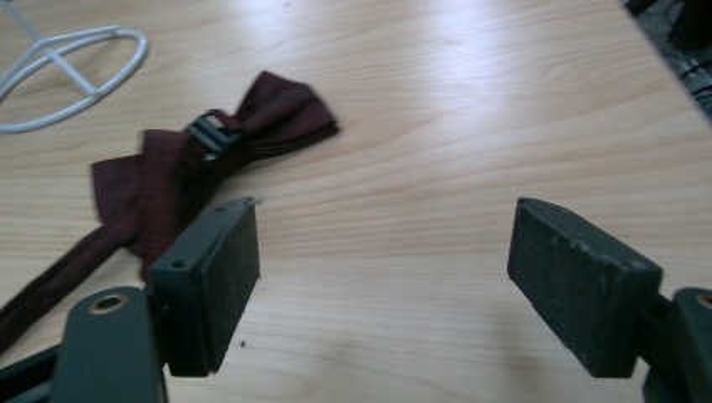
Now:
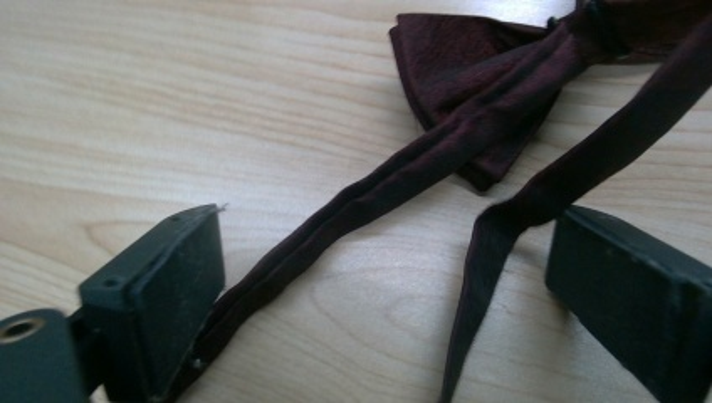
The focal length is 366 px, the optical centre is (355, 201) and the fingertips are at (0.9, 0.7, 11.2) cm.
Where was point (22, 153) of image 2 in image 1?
out of view
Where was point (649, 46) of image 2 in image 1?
[261, 146]
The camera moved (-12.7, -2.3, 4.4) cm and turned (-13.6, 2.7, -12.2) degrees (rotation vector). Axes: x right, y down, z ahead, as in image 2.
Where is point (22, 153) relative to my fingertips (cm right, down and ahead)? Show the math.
Same point in image 1: out of view, so can't triangulate
Depth ≈ 13.2 cm
Right of the camera = (x − centre x) × depth ÷ focal length = (22 − 355) × 13.2 ÷ 366 = -12.0 cm
Down from the camera = (y − centre y) × depth ÷ focal length = (153 − 201) × 13.2 ÷ 366 = -1.7 cm
Offset = (right, down, depth) − fingertips = (-12.0, -1.7, 13.2) − (0.9, 0.7, 11.2) = (-12.9, -2.4, 2.0) cm
If I closed now, would that point be between the fingertips? no
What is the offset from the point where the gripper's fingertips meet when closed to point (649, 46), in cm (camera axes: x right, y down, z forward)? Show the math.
Same point in image 1: (261, 146)
Lens distortion: small
Without the rotation = (261, 146) rotated by (13.6, -2.7, 12.2) degrees = (259, 28)
Shift in x = 259 − 649 = -390 px
Pixels from centre = 259 − 355 = -96 px
Depth = (focal length × move right − pixels from centre × move ahead) ÷ shift = (366 × (-12.7) − (-96) × 4.4) ÷ (-390) = (-4648.2 − (-422.4)) ÷ (-390) = -4225.8 ÷ (-390) = 10.8 cm
Right of the camera = (x − centre x) × depth ÷ focal length = (649 − 355) × 10.8 ÷ 366 = 8.7 cm
Down from the camera = (y − centre y) × depth ÷ focal length = (46 − 201) × 10.8 ÷ 366 = -4.6 cm
Offset = (right, down, depth) − fingertips = (8.7, -4.6, 10.8) − (0.9, 0.7, 11.2) = (7.8, -5.3, -0.4) cm
If I closed now, would that point be between the fingertips? no
